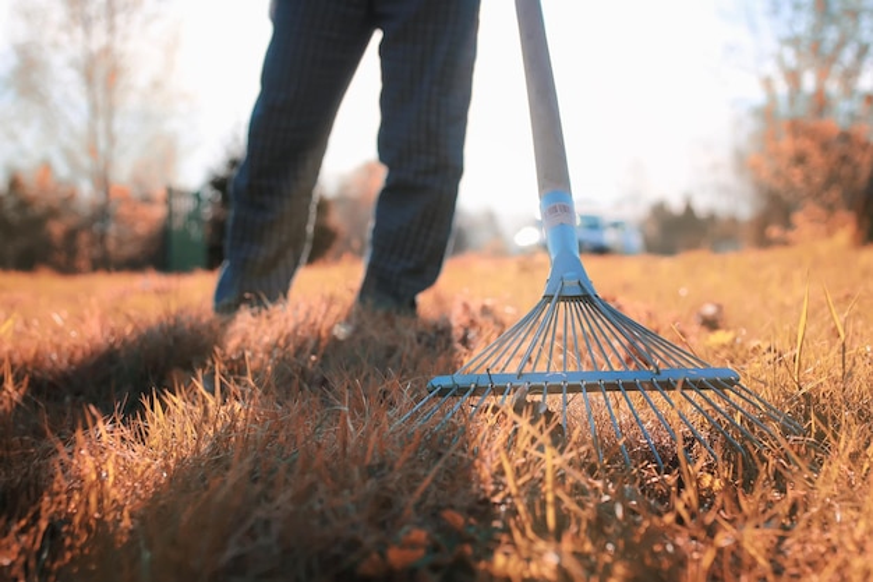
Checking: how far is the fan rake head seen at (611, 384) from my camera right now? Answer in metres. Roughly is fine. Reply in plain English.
The estimated depth of the fan rake head seen at (611, 384) from the camera is 1.22 m.
